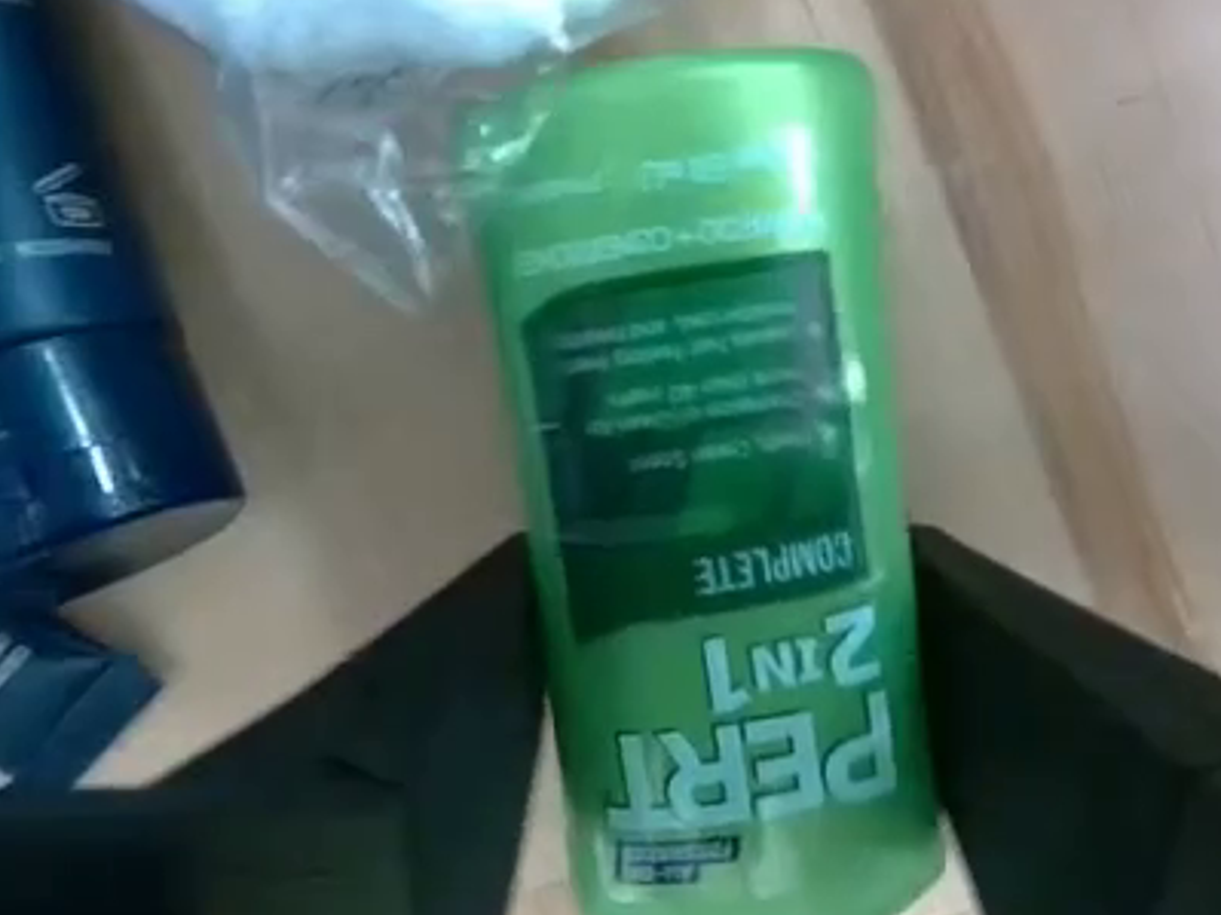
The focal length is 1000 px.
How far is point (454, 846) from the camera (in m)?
0.067
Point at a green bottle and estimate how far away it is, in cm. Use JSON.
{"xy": [674, 212], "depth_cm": 8.1}
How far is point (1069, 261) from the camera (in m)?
0.102
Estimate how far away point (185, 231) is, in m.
0.105
